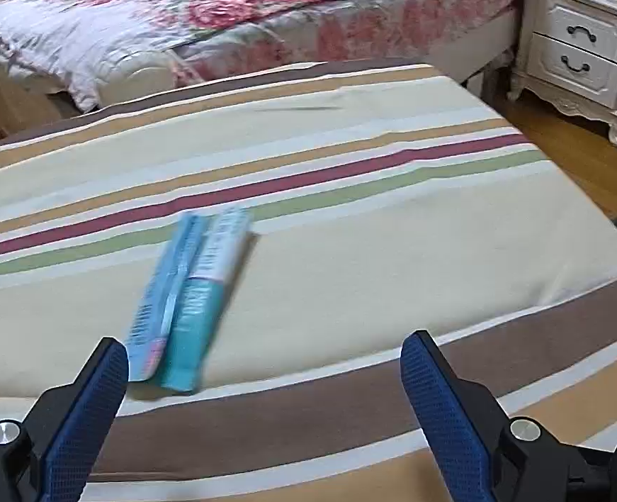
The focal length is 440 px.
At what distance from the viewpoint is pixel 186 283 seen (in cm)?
17.8

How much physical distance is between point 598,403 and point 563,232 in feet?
0.32

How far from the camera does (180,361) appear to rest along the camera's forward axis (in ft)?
0.52

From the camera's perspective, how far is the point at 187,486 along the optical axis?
0.13 meters

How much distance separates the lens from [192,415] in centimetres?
14.6

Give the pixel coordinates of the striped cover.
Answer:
[329,152]

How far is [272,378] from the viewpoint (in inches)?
6.17

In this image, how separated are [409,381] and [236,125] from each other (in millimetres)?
222

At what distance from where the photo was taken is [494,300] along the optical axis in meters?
0.18

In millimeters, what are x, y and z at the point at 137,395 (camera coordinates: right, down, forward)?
(-64, 56, 151)

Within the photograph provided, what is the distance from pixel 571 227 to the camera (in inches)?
8.03

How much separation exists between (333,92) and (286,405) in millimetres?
239

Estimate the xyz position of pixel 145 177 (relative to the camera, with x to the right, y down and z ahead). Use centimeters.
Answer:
(-9.8, -4.4, 24.7)

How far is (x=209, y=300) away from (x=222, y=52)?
1.486 feet

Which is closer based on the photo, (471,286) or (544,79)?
(471,286)

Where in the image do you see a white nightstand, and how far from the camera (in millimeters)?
(584, 53), 1297 millimeters

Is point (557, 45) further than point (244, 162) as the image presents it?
Yes

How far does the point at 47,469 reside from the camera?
0.06m

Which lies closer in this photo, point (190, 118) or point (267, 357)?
point (267, 357)
